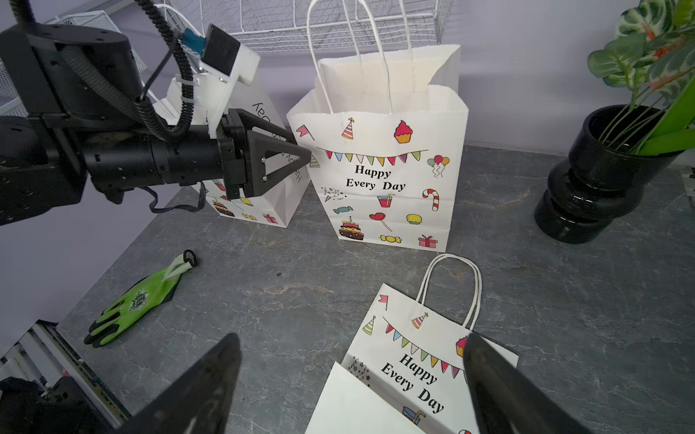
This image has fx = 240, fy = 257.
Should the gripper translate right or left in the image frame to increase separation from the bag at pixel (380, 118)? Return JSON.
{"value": "left"}
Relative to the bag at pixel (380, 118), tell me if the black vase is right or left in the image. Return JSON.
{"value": "right"}
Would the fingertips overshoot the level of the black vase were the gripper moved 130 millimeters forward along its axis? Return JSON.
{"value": false}
